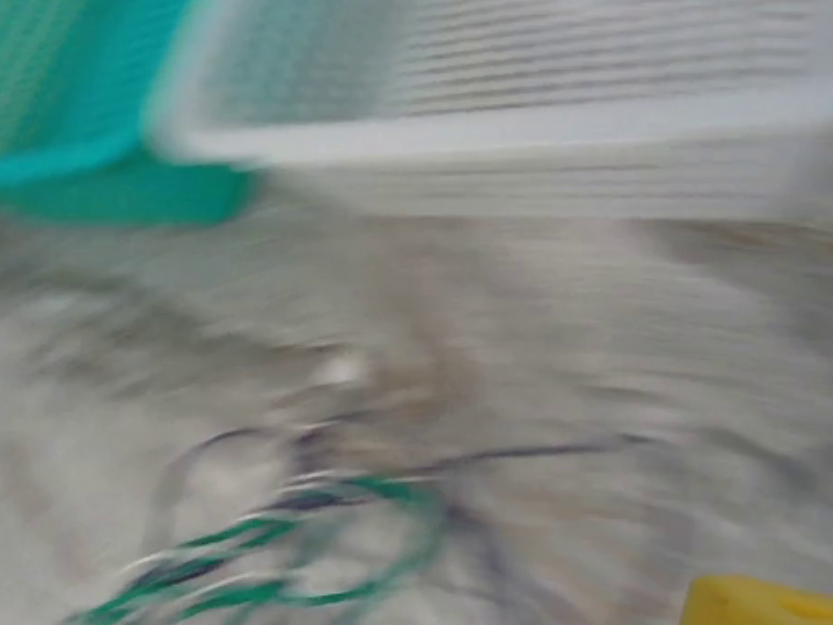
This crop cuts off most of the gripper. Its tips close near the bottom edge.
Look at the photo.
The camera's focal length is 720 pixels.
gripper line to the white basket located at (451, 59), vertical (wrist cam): Up by 4.8 centimeters
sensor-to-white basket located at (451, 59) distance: 36.8 centimeters
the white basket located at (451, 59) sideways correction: Right by 6.7 centimeters
